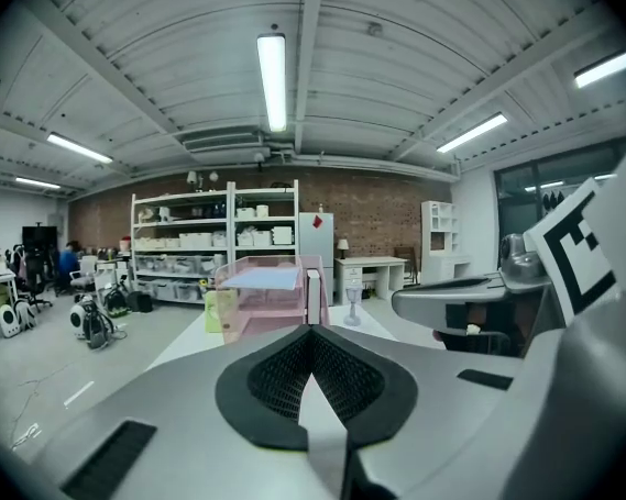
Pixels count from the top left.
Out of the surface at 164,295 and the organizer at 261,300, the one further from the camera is the surface at 164,295.
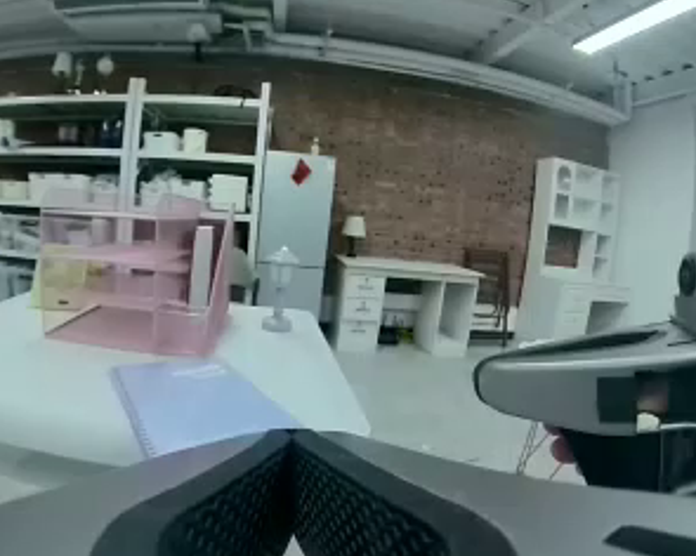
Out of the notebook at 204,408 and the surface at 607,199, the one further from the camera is the surface at 607,199.
